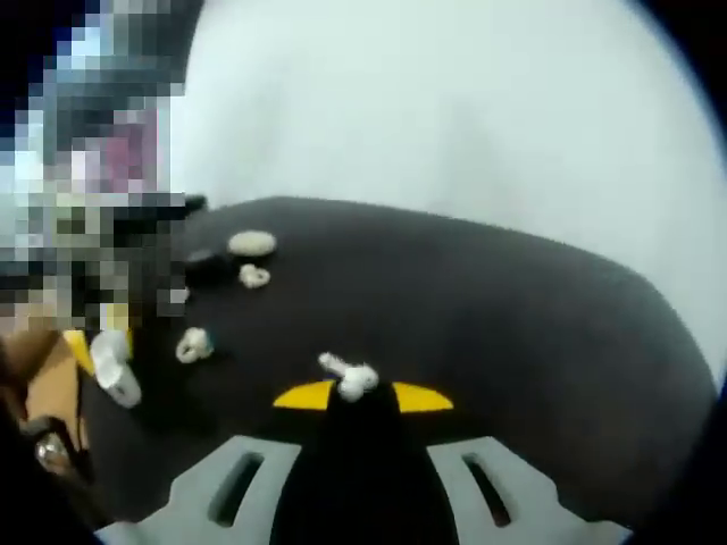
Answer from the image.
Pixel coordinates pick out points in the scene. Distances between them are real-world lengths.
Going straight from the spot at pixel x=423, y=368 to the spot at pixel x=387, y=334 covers 39 millimetres.
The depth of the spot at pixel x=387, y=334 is 166 millimetres.
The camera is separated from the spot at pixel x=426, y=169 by 561 millimetres.
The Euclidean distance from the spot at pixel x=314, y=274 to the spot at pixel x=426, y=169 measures 463 millimetres.
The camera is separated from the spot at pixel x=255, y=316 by 179 millimetres.
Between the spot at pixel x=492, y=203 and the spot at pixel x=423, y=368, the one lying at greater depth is the spot at pixel x=492, y=203.
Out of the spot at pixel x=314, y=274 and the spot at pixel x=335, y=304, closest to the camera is the spot at pixel x=335, y=304.
